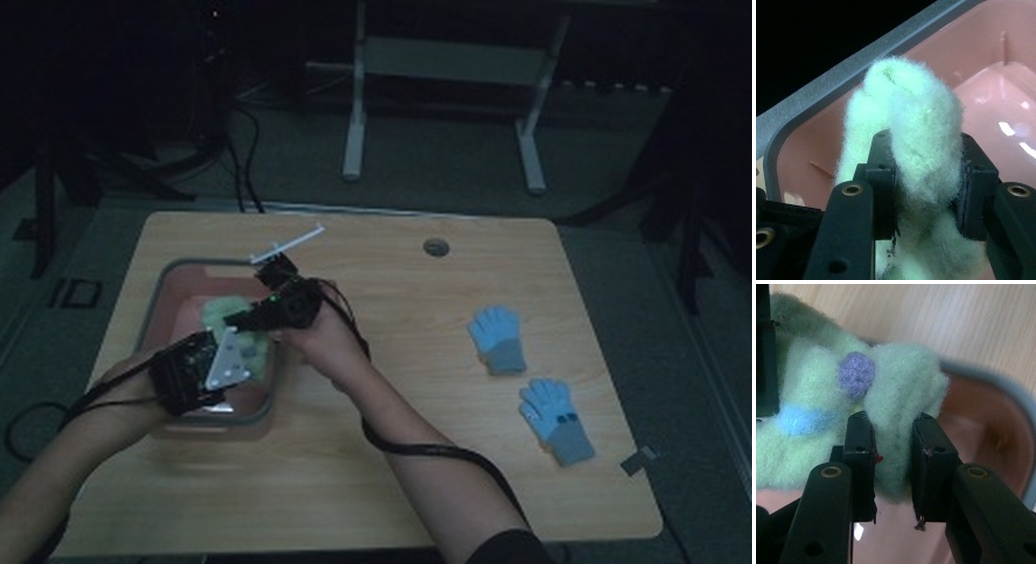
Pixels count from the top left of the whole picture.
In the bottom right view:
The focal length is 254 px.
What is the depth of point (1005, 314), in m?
0.201
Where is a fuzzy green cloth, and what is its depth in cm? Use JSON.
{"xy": [811, 394], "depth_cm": 9.5}
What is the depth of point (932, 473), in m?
0.075
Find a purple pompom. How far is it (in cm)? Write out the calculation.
Pixel: (855, 373)
Edges: (845, 390), (868, 356)
Span in pixels = √((868 - 845)² + (390 - 356)²) = 41 px
True span ≈ 1.6 cm
Distance = focal length × true span / span in pixels = 254 × 1.6 / 41 = 9.9 cm
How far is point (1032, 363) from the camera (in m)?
0.185
